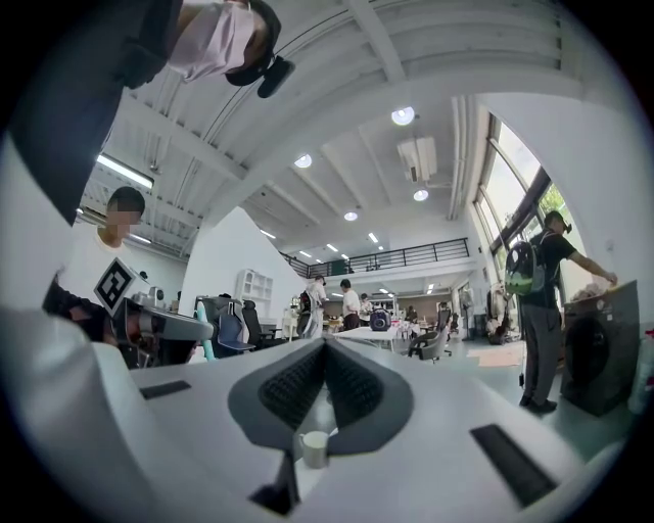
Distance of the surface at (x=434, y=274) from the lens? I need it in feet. 17.2 ft
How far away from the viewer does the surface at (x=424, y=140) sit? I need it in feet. 10.6 ft
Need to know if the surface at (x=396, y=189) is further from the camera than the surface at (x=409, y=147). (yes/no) yes
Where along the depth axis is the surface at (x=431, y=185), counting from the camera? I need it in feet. 15.2 ft
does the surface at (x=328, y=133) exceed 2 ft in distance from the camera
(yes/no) yes
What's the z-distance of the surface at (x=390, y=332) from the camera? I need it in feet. 5.6 ft
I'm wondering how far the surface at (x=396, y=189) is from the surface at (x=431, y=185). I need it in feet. 4.9 ft
